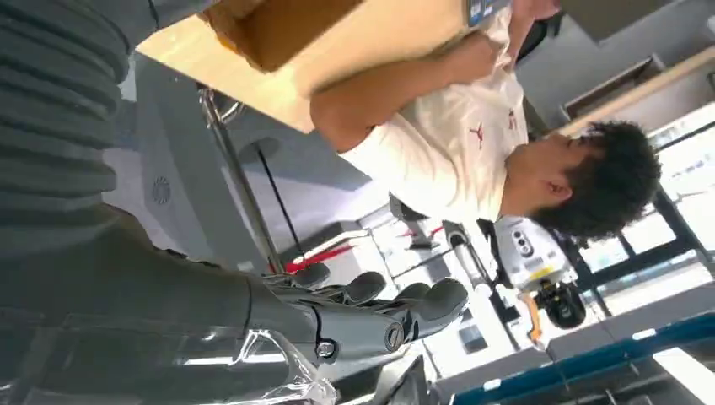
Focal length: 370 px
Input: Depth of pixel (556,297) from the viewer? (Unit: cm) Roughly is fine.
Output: 183 cm
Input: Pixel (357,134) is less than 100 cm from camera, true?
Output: yes
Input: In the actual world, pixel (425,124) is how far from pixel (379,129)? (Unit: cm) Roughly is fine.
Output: 15 cm
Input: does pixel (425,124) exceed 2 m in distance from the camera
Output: no
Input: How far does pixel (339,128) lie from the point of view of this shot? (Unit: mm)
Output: 637 mm
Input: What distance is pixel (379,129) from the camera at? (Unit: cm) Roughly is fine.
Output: 65 cm
